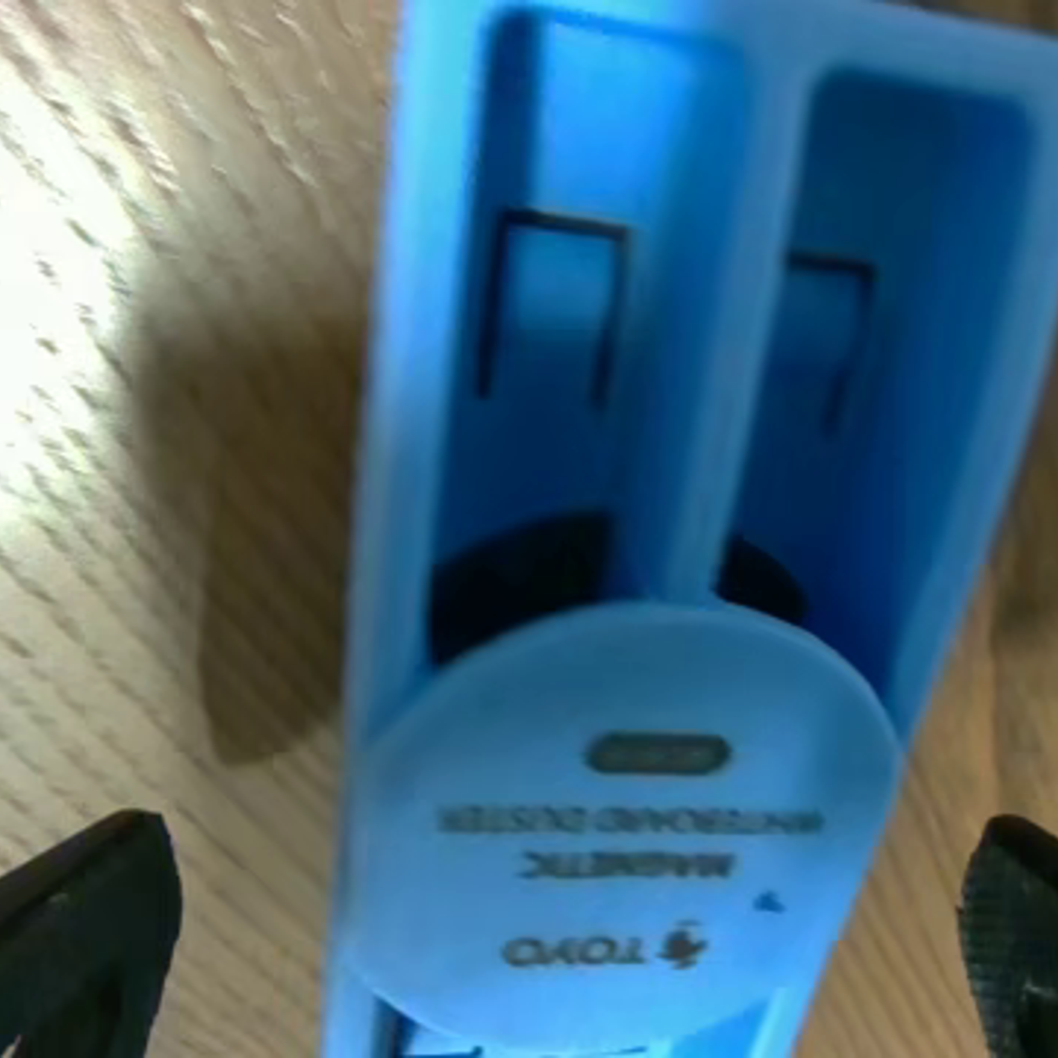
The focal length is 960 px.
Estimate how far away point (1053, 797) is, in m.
0.133
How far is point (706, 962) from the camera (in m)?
0.093
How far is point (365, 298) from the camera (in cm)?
8.7
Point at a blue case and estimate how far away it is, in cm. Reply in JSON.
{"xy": [736, 195], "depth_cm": 6.8}
